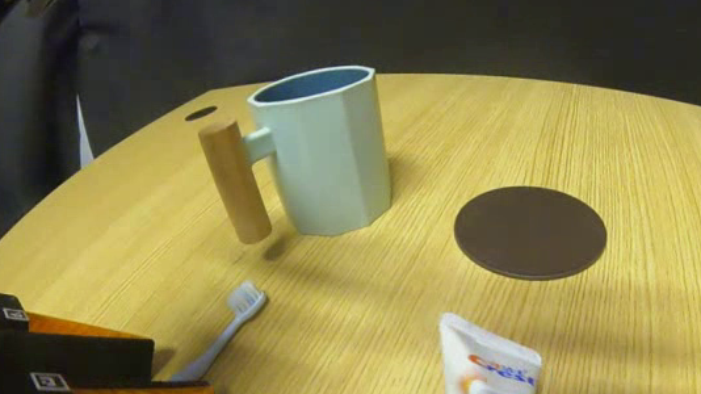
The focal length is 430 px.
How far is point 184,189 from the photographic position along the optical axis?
1.268 feet

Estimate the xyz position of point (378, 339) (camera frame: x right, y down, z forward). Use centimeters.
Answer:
(1.1, 7.2, 18.0)

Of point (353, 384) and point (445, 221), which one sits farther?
point (445, 221)

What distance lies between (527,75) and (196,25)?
0.54 metres

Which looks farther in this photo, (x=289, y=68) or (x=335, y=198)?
(x=289, y=68)

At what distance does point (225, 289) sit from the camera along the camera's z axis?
0.786 ft

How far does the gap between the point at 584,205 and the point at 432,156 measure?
12.9 cm

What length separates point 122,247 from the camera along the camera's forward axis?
1.067 ft

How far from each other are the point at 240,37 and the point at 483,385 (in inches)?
27.95

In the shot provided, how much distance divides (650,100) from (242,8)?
61.1 centimetres

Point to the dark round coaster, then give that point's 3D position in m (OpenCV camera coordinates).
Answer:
(529, 231), at (0.100, 0.020, 0.220)

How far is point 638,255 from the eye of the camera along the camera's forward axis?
0.612ft

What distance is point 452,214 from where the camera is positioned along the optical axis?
25.2 centimetres

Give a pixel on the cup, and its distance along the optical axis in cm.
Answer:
(328, 149), 22.6 cm

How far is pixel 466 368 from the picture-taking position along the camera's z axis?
0.399 feet

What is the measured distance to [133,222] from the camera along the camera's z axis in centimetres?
36.1

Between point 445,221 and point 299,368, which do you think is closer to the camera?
point 299,368

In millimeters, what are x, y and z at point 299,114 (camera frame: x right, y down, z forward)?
(-28, -48, 215)

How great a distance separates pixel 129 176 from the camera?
48.0cm
